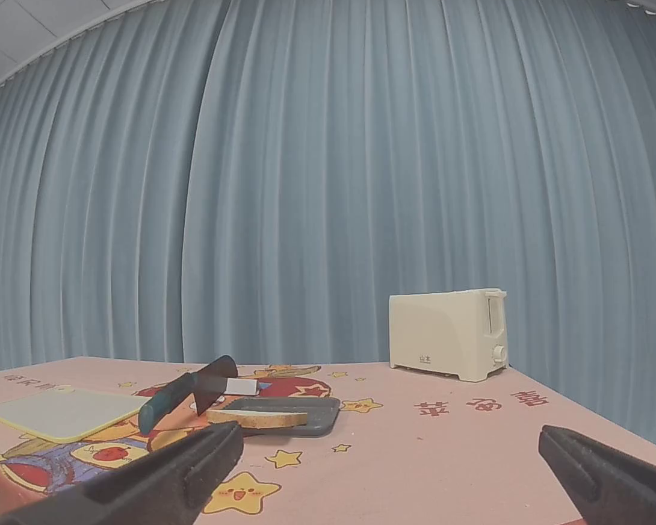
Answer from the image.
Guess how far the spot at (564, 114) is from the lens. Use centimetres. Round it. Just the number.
113
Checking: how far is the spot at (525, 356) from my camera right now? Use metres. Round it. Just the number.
1.07
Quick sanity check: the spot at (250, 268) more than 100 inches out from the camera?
no
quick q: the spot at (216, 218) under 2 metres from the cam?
yes
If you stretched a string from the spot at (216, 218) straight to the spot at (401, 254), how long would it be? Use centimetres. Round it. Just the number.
82
